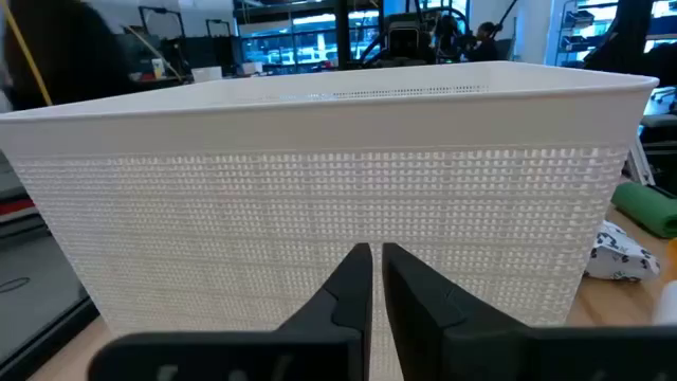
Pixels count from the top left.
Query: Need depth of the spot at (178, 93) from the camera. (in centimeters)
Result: 37.1 cm
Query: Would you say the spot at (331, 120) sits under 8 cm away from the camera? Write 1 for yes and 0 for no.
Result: 0
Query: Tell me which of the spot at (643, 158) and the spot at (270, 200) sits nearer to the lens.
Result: The spot at (270, 200)
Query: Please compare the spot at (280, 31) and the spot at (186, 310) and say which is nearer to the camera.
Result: The spot at (186, 310)
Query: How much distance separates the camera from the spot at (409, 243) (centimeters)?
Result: 18.3 cm
